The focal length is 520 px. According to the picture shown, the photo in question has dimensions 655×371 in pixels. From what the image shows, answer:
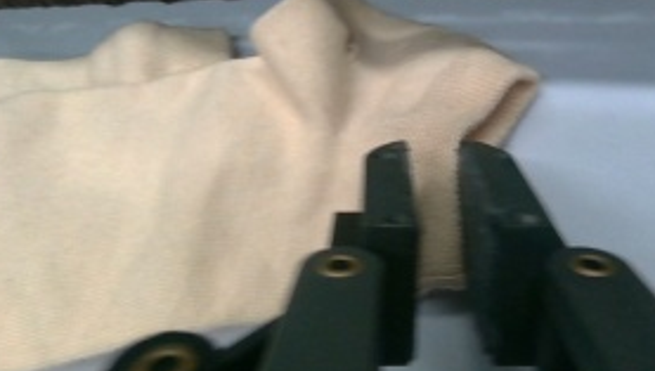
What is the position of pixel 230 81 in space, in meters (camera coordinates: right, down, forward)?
(-0.024, -0.026, 0.132)

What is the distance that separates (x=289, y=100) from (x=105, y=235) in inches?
1.93

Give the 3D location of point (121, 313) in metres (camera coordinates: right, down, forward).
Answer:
(-0.039, 0.024, 0.105)

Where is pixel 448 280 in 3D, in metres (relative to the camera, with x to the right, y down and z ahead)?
(0.021, 0.016, 0.087)

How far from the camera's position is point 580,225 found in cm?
10.3

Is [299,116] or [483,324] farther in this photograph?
[299,116]

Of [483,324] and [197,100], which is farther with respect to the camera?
[197,100]

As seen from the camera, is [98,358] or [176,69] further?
[176,69]

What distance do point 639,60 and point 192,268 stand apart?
0.383 ft

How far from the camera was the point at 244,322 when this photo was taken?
98mm

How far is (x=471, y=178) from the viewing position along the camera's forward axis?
0.276 ft

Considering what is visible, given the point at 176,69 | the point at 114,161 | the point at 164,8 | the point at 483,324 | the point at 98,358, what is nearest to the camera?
the point at 483,324

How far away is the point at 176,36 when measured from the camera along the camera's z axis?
0.547 feet

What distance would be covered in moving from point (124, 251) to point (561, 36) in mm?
121

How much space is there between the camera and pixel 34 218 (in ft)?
0.403

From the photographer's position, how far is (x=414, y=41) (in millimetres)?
124

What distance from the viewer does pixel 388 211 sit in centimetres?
7.7

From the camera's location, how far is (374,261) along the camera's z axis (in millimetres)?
70

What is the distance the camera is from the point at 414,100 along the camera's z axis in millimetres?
108

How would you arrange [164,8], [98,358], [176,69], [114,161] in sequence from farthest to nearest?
[164,8] → [176,69] → [114,161] → [98,358]

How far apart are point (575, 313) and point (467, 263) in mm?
28

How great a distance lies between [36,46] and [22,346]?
5.86 inches

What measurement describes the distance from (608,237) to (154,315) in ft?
0.297
